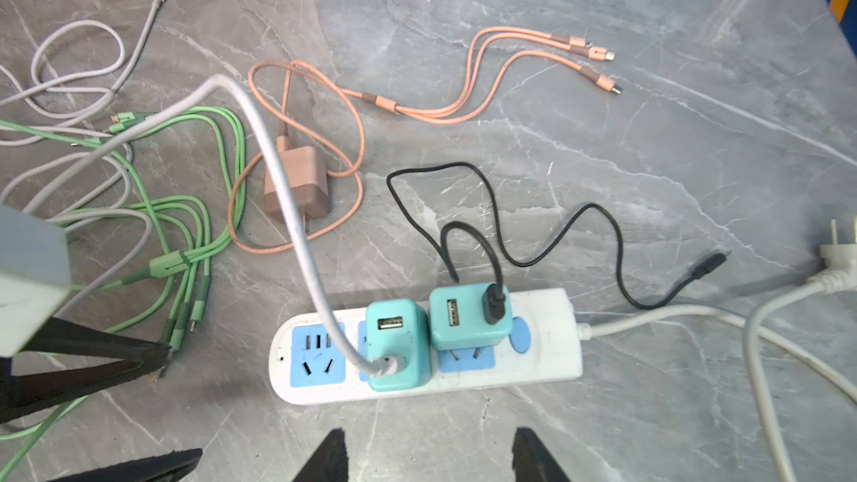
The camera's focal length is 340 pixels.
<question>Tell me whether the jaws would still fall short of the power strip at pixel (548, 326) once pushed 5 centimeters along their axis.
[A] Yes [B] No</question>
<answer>A</answer>
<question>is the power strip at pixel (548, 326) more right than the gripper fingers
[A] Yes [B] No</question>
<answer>A</answer>
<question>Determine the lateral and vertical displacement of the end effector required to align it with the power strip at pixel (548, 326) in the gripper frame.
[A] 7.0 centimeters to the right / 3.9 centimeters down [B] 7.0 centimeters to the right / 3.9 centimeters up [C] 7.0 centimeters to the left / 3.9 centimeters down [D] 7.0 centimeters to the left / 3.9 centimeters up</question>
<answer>A</answer>
